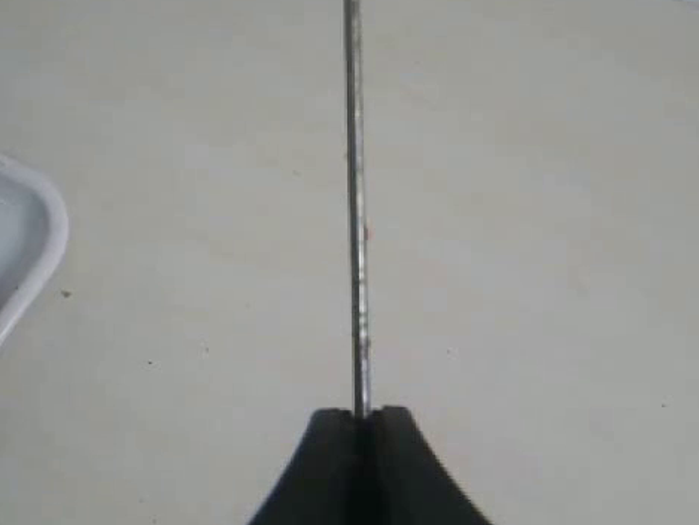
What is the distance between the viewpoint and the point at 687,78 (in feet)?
1.058

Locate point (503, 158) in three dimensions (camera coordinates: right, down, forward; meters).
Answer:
(0.064, -0.043, 0.304)

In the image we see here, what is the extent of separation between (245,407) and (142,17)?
183 millimetres

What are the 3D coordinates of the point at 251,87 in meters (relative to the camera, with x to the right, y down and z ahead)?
(-0.042, -0.075, 0.316)

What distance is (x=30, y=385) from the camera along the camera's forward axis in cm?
26.2

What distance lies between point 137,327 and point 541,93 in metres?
0.194

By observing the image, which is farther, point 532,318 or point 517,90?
point 517,90

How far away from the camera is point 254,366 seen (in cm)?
26.7

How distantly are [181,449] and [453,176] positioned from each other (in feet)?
0.489

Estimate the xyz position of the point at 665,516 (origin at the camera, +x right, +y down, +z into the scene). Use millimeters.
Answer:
(106, 85, 250)

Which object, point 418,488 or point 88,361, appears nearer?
point 418,488

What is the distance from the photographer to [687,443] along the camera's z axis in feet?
0.852

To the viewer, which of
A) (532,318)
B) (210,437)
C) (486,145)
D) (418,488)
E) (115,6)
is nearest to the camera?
(418,488)

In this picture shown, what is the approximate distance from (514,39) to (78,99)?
19.2cm

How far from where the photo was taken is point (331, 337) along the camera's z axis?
27.2 cm

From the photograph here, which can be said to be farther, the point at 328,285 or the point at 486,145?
the point at 486,145

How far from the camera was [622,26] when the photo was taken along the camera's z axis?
1.094 feet

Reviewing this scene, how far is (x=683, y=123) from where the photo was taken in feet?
1.028

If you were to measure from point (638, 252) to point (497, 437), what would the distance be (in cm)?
9.4

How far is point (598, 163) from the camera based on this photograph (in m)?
0.305

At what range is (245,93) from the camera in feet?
1.032

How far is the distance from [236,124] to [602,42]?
6.57 inches

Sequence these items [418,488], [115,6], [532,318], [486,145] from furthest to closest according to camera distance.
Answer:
[115,6] → [486,145] → [532,318] → [418,488]
